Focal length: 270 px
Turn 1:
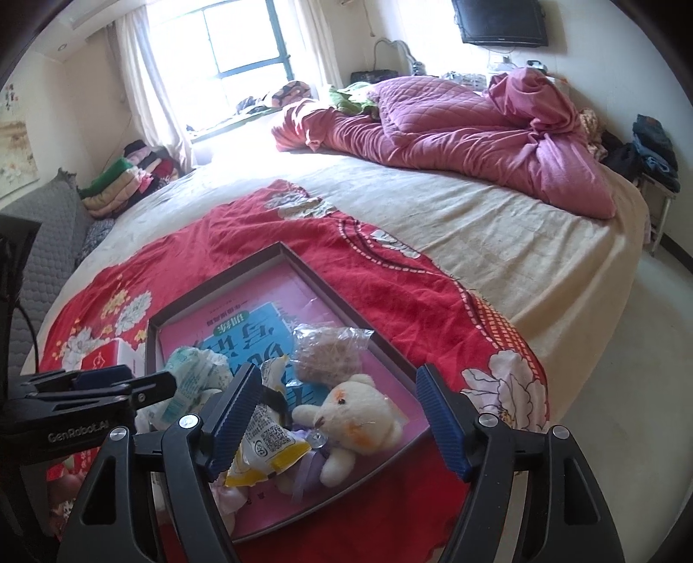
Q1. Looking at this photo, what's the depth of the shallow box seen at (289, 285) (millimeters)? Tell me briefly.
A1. Maybe 331 mm.

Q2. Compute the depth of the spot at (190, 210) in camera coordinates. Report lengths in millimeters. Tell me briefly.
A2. Estimated at 744 mm.

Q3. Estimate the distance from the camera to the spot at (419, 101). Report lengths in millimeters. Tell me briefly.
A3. 636 mm.

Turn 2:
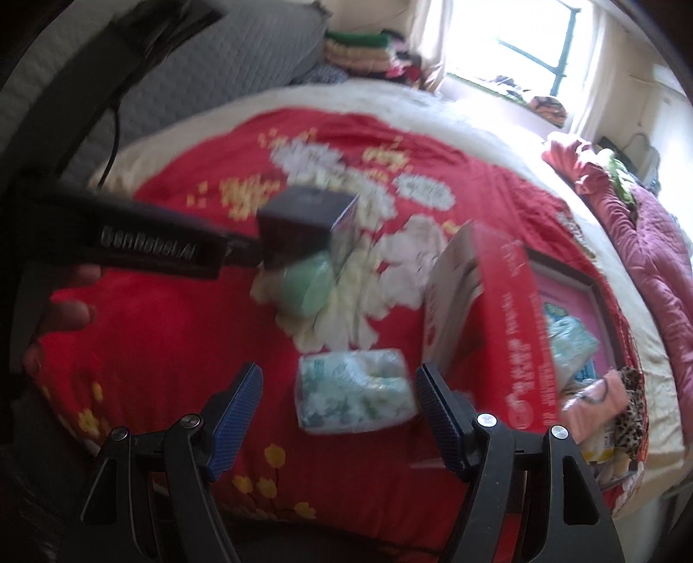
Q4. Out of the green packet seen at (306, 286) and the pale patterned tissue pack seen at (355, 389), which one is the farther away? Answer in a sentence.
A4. The green packet is the more distant one.

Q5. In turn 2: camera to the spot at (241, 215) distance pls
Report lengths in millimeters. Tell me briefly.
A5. Estimated at 300 mm.

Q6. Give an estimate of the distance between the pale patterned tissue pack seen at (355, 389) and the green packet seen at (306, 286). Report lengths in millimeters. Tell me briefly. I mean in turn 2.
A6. roughly 83 mm

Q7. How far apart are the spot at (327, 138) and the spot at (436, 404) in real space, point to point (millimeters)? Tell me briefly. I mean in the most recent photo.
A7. Roughly 544 mm in a straight line.

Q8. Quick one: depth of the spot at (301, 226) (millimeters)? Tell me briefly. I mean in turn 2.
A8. Roughly 218 mm.

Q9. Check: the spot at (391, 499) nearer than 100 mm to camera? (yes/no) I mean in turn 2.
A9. No.

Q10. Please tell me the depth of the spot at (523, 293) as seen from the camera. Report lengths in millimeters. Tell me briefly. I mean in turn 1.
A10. 249 mm, roughly.

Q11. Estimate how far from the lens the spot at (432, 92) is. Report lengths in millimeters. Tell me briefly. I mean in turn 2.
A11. 1794 mm from the camera.

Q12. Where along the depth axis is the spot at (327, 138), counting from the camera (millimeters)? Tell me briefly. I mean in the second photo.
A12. Depth: 486 mm.

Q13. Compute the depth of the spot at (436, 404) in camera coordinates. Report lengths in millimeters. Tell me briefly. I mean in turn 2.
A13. 90 mm.

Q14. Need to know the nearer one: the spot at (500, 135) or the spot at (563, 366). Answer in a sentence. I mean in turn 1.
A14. The closer one is the spot at (563, 366).

